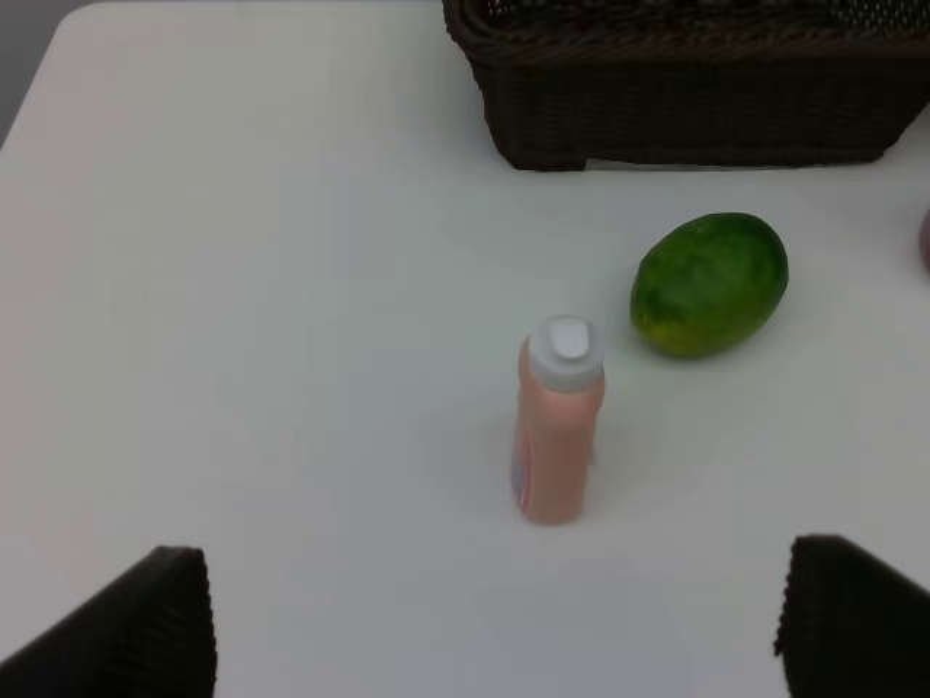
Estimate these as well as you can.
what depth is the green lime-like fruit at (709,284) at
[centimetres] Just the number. 40.8
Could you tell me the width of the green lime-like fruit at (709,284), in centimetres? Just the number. 7.9
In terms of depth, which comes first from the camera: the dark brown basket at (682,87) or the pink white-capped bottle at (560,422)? pink white-capped bottle
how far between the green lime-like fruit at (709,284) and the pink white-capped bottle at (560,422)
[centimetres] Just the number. 12.4
